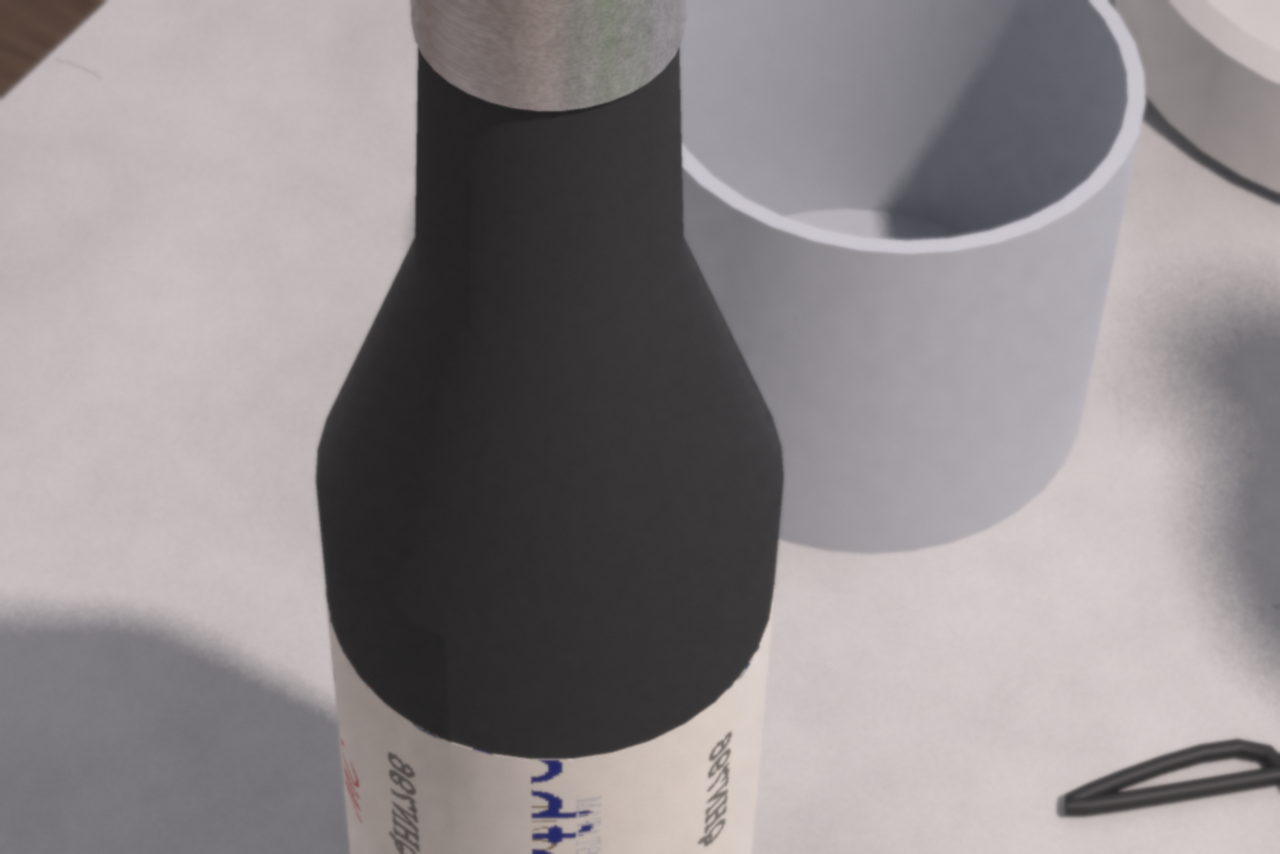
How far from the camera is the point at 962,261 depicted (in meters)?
0.497

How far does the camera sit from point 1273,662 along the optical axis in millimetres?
540

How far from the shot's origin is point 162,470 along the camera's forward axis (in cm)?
56.4

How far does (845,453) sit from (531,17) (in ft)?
0.766

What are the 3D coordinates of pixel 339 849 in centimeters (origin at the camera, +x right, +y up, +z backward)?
(-5.1, -7.1, -51.1)

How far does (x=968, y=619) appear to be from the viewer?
545 millimetres

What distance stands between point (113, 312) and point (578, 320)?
0.264 m

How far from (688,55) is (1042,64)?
66 mm

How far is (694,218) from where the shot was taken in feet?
1.677

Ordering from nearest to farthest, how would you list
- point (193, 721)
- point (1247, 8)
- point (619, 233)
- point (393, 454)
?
point (619, 233), point (393, 454), point (193, 721), point (1247, 8)

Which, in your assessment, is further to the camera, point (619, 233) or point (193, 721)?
point (193, 721)

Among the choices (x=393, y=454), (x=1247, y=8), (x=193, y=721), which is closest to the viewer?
(x=393, y=454)

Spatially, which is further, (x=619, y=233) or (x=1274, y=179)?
(x=1274, y=179)

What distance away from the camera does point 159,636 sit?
539mm

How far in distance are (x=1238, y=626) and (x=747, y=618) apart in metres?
0.186

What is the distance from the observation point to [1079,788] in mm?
518

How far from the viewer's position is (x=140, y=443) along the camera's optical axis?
0.568 m

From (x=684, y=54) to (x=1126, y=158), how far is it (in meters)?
0.086

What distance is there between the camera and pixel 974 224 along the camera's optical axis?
1.963 feet

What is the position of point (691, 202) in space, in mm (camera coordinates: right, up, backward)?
(9, 38, -509)

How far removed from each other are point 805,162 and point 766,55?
3.3 centimetres

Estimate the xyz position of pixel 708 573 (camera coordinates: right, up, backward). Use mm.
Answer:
(8, -18, -371)
